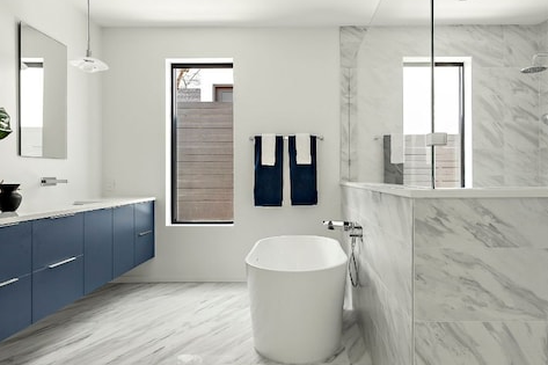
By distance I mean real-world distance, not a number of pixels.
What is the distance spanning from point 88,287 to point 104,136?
67.3 inches

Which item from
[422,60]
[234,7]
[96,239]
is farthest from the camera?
[234,7]

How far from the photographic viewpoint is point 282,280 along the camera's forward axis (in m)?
2.11

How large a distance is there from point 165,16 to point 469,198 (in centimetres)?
311

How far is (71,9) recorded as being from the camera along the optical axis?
11.1 feet

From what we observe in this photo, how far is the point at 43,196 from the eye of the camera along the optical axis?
303 centimetres

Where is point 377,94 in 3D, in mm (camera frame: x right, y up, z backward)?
(624, 532, -2469)

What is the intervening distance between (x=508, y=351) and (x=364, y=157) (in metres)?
1.66

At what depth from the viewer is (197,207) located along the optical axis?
4055 millimetres

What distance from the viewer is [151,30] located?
387 centimetres

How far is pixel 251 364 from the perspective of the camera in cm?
220

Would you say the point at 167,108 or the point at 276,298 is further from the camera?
the point at 167,108

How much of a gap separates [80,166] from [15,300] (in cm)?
180

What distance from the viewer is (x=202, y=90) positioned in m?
4.09

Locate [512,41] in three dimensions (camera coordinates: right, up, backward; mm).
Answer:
(799, 473, -1342)

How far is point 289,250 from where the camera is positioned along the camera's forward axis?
3259mm

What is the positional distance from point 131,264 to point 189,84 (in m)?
1.80

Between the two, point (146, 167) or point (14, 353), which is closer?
point (14, 353)

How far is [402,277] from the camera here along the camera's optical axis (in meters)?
1.51

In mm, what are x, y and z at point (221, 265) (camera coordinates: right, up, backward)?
(-472, -762, -3851)

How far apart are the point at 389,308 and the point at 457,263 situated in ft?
1.52

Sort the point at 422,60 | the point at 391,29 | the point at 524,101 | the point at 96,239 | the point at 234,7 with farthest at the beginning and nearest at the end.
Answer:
the point at 234,7 → the point at 96,239 → the point at 391,29 → the point at 422,60 → the point at 524,101

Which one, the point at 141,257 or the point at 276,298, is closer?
the point at 276,298
